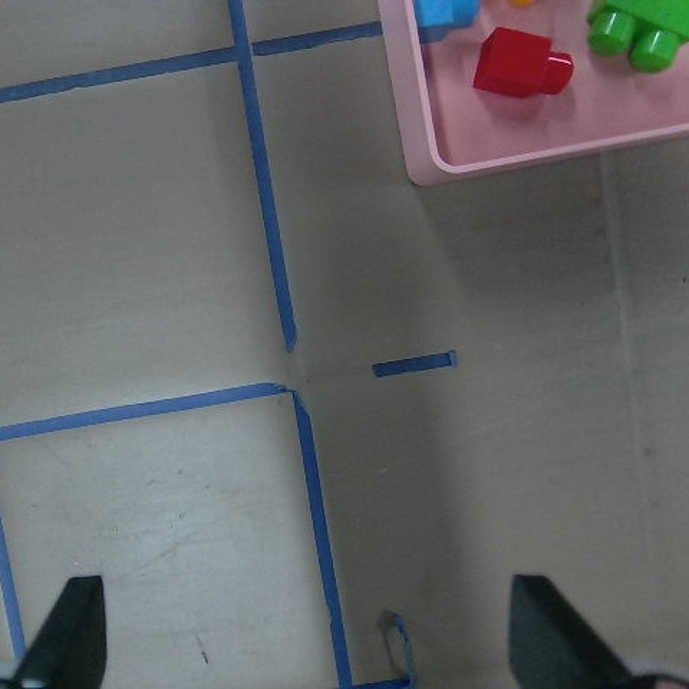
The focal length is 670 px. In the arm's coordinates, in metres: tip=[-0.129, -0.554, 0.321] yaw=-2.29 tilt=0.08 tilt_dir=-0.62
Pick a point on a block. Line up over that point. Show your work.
Block: at (520, 65)
Where the gripper would land: (285, 412)
Error right in the image ~ 0.157 m
Error up in the image ~ 0.229 m
Image right, in the arm's axes = (cos(yaw), sin(yaw)) = (cos(-2.29), sin(-2.29)) = (-0.659, -0.752)
Image up, in the arm's axes = (-sin(yaw), cos(yaw)) = (0.752, -0.659)
Move = error right * image right + error up * image up = 0.157 * (-0.659, -0.752) + 0.229 * (0.752, -0.659) = (0.069, -0.269) m
Target = tip + move = (-0.129, -0.554) + (0.069, -0.269) = (-0.060, -0.823) m
Length of the move = sqrt(0.069**2 + (-0.269)**2) = 0.278 m
Lined up before the move (within 0.02 m)? 0.278 >= 0.02, so no
